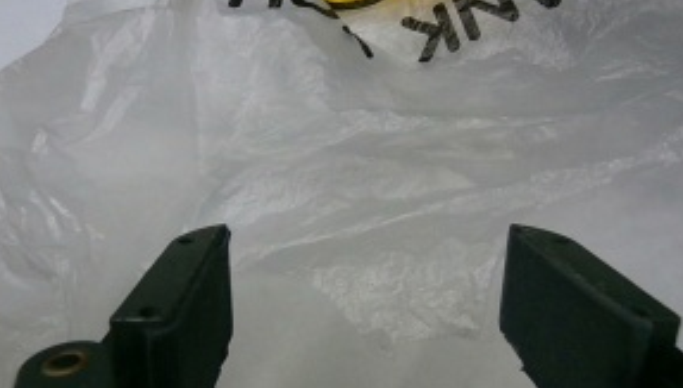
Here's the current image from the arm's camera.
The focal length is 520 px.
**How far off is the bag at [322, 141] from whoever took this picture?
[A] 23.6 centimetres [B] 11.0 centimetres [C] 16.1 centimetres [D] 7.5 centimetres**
[A]

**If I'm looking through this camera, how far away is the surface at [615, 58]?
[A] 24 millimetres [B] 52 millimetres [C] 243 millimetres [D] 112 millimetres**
[C]

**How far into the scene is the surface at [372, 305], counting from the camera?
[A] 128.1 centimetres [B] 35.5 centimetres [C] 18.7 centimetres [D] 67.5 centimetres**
[C]

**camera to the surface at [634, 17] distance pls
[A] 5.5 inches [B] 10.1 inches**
[B]

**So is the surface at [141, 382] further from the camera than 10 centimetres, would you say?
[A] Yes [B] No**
[B]

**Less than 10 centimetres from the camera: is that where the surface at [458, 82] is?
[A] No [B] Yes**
[A]

